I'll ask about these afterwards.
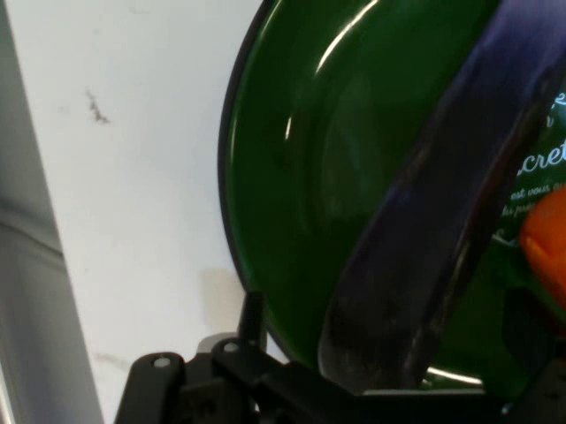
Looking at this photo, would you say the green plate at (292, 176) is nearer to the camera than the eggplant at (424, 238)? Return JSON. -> {"value": false}
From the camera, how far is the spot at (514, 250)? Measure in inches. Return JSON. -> {"value_in": 8.6}
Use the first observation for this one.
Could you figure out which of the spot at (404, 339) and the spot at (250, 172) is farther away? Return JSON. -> {"value": "spot at (250, 172)"}
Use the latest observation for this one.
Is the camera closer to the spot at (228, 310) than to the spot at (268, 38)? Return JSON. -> {"value": false}
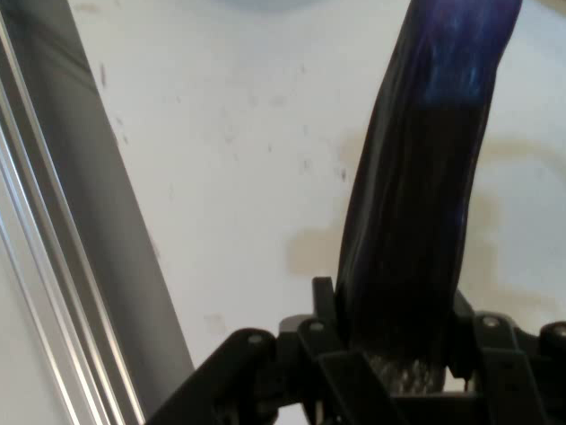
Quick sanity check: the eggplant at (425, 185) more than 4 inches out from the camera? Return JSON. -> {"value": true}
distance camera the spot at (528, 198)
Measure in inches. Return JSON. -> {"value_in": 14.1}
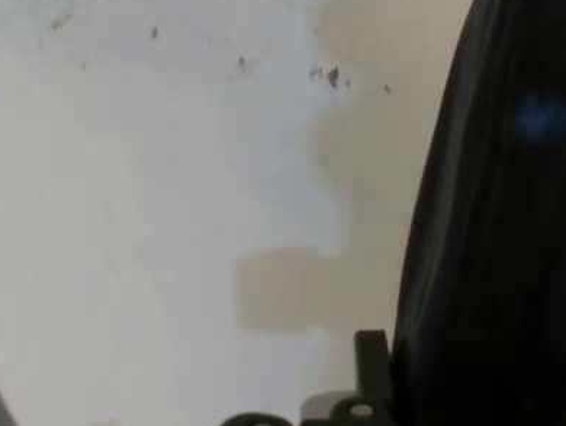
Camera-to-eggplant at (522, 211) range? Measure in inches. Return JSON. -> {"value_in": 5.8}
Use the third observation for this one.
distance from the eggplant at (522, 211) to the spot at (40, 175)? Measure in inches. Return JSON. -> {"value_in": 8.5}
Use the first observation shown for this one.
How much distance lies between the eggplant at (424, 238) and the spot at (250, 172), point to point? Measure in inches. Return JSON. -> {"value_in": 3.1}
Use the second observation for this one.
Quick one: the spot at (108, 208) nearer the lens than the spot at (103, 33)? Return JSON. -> {"value": false}
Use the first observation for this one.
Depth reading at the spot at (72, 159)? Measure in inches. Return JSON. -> {"value_in": 10.6}
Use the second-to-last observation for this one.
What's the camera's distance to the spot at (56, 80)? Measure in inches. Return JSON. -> {"value_in": 28.0}
